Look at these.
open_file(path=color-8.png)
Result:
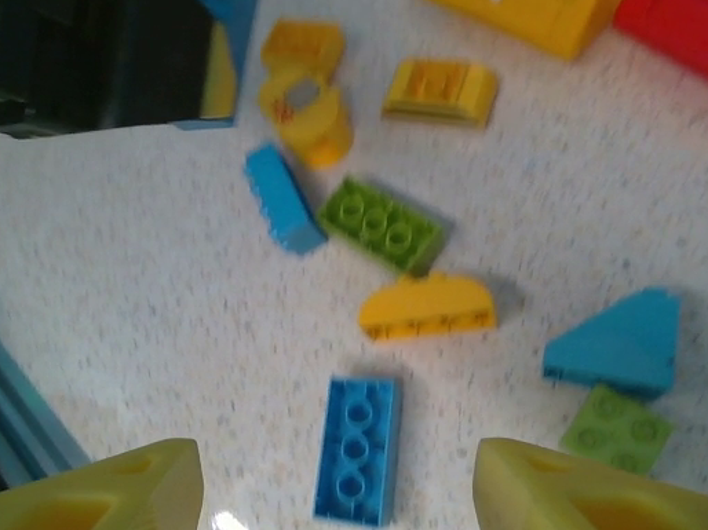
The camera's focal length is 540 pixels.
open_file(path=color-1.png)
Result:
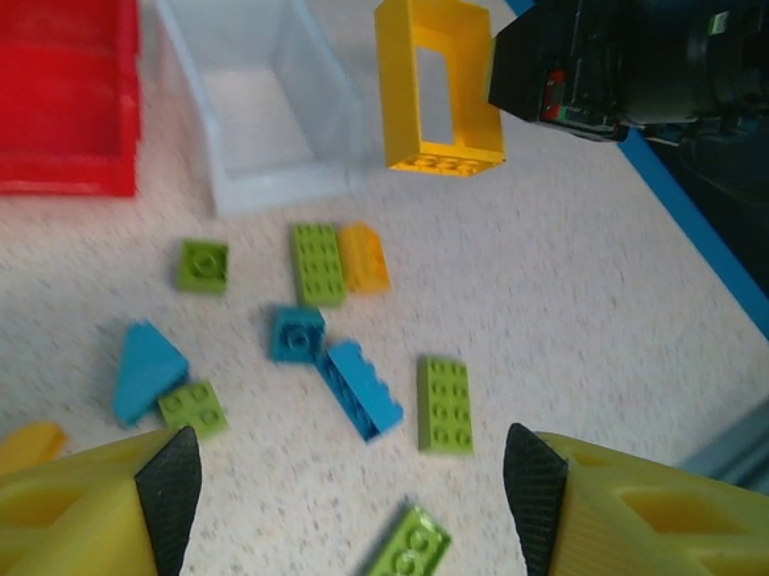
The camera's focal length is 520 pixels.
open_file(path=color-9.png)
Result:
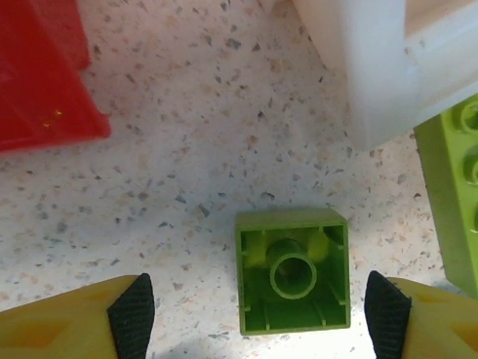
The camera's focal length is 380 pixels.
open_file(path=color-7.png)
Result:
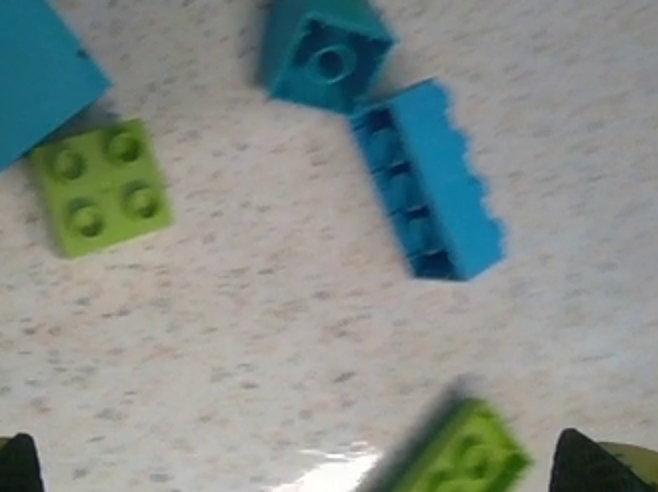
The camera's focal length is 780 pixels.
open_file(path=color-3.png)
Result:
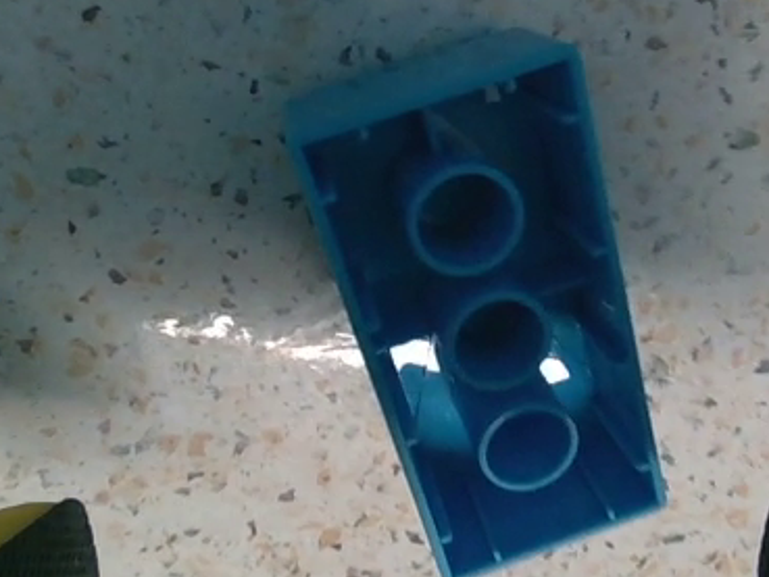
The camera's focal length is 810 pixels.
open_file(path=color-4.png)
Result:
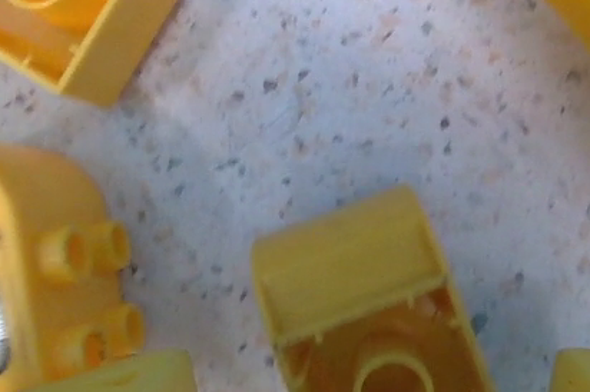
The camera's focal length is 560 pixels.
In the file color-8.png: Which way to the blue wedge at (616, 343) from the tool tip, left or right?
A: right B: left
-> A
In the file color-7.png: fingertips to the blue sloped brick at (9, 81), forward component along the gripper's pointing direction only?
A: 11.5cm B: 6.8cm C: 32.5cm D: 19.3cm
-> A
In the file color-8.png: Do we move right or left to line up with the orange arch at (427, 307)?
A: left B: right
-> B
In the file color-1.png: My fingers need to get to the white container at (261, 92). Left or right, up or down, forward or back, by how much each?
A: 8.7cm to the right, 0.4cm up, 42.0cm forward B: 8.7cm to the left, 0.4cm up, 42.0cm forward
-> B
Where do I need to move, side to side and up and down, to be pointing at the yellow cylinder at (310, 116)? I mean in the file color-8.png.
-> 1.3cm to the left, 1.2cm up
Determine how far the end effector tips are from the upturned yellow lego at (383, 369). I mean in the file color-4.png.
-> 0.7cm
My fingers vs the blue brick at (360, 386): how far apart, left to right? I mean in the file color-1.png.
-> 0.4cm to the right
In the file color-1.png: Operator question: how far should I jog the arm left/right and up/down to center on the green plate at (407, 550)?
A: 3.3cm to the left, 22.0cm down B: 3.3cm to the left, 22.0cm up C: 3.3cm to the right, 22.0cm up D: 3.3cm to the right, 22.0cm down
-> D
